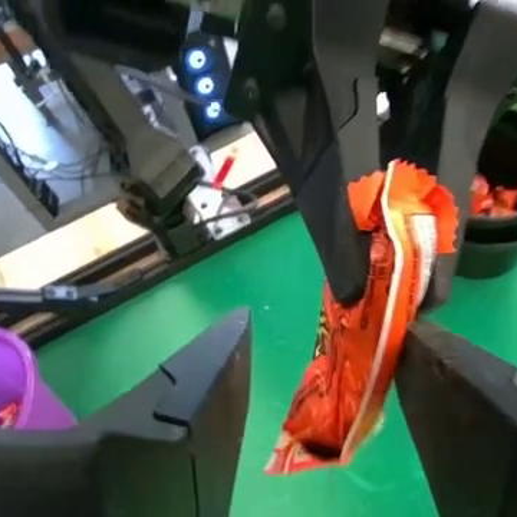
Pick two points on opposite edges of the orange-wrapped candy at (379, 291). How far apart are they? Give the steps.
Actual span ~ 7.2 cm
Edge pixels: (329, 464), (416, 168)
Apparent span = sqrt((416 - 329)**2 + (464 - 168)**2) = 309 px
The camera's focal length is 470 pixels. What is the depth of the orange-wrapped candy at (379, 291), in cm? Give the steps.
Distance from the camera = focal length * actual span / apparent span = 470 * 7.2 / 309 = 11.0 cm
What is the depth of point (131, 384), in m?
0.505
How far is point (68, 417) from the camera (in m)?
0.448
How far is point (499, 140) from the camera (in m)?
0.499
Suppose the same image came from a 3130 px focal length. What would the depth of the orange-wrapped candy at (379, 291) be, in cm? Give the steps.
Distance from the camera = focal length * actual span / apparent span = 3130 * 7.2 / 309 = 72.9 cm
